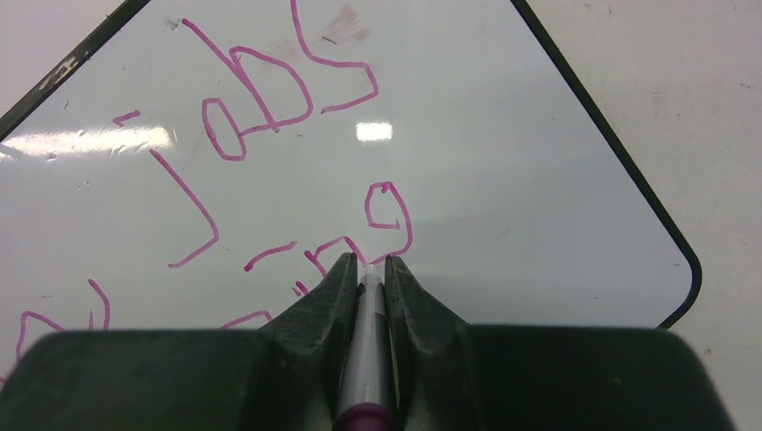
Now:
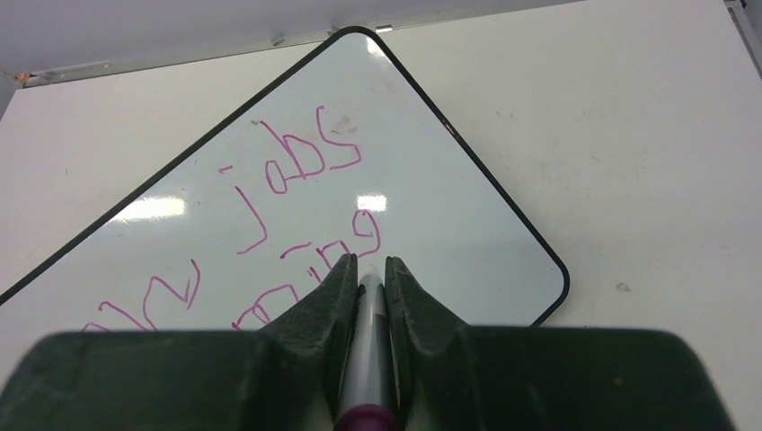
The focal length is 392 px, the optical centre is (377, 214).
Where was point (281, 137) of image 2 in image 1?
[227, 53]
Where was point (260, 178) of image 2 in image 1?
[194, 132]
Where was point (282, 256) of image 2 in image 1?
[248, 267]
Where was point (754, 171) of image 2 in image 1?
out of view
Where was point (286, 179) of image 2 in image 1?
[242, 132]
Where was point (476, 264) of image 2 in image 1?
[563, 262]
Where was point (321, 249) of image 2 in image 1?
[313, 252]
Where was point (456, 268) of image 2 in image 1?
[531, 271]
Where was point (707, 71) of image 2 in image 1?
out of view
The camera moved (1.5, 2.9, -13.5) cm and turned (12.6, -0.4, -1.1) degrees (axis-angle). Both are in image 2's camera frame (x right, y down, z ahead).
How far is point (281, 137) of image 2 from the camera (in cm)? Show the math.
Match in image 1: (227, 53)
Lens distortion: small
Corrected for the turn = (227, 53) rotated by (-12.6, 0.4, 1.1) degrees = (241, 144)
Parallax in x = 241 - 281 = -40 px
Pixels from centre = 241 - 377 = -136 px
Depth = (focal length * move right - pixels from centre * move ahead) / parallax = (392 * 1.5 - (-136) * (-13.5)) / (-40) = (588 - 1836) / (-40) = -1248 / (-40) = 31.2 cm
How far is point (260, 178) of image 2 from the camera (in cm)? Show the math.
Match in image 1: (194, 132)
Lens distortion: small
Corrected for the turn = (194, 132) rotated by (-12.6, 0.4, 1.1) degrees = (202, 216)
Parallax in x = 202 - 260 = -58 px
Pixels from centre = 202 - 377 = -175 px
Depth = (focal length * move right - pixels from centre * move ahead) / parallax = (392 * 1.5 - (-175) * (-13.5)) / (-58) = (588 - 2362.5) / (-58) = -1774.5 / (-58) = 30.6 cm
